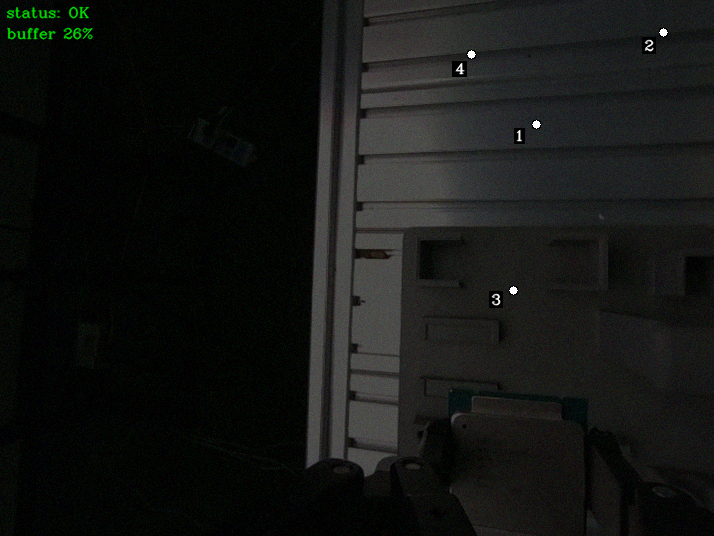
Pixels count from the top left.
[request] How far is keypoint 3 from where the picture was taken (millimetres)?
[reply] 327
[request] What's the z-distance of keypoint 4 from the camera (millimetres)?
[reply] 348
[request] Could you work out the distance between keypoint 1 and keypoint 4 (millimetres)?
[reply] 77
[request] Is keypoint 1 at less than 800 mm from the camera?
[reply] yes
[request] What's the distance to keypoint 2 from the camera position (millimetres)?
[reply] 310
